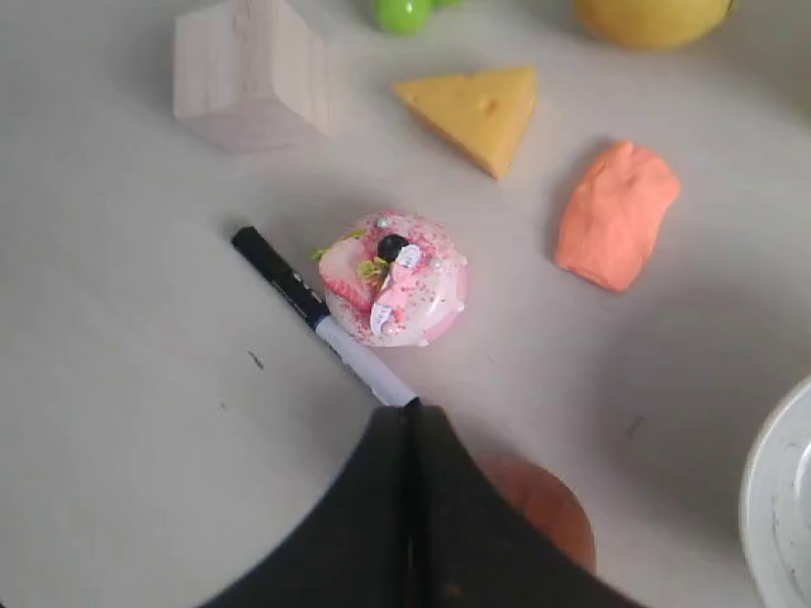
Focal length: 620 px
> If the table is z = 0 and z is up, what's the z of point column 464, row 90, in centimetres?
3.0 cm
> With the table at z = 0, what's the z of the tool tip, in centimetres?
20.3 cm
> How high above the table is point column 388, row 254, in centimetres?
5.6 cm
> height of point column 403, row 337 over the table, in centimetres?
4.4 cm
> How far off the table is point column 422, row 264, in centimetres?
4.8 cm
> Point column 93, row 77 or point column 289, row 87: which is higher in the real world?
Point column 289, row 87
